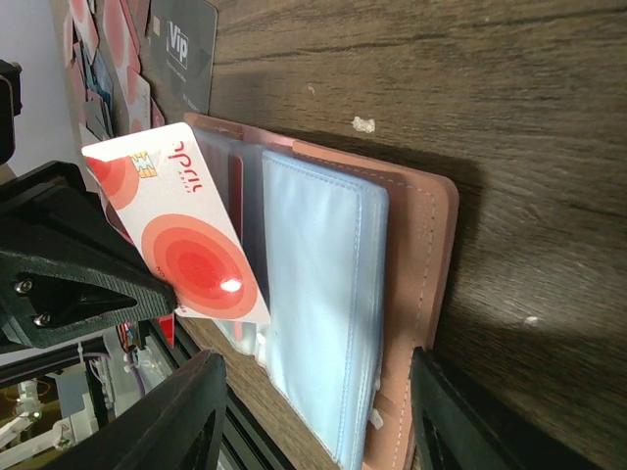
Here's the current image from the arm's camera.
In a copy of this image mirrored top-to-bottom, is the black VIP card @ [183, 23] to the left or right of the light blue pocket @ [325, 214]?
left
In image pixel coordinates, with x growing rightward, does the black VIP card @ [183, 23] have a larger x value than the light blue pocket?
no
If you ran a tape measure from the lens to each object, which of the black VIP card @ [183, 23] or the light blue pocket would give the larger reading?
the black VIP card
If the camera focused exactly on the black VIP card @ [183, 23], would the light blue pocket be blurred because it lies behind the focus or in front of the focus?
in front of the focus
